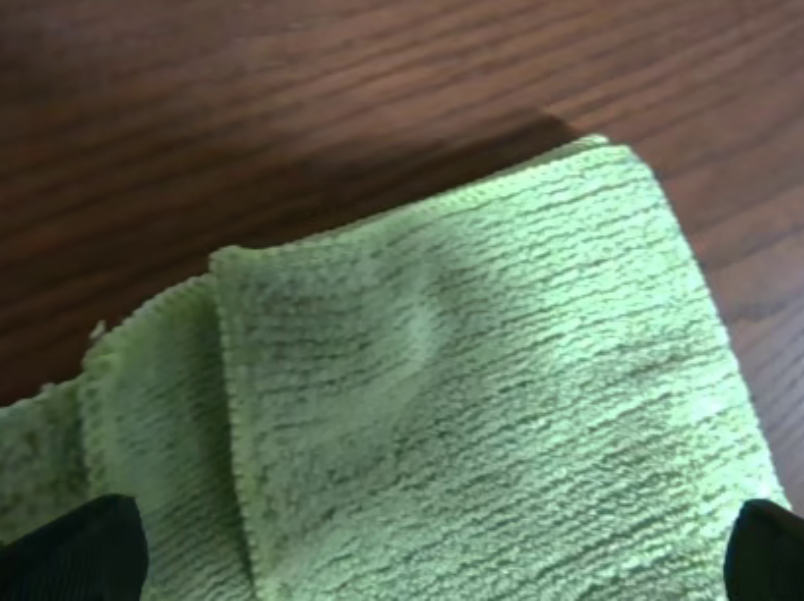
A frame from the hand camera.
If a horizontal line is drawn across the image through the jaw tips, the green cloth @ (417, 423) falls above it.
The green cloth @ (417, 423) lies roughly 32 mm from the fingertips.
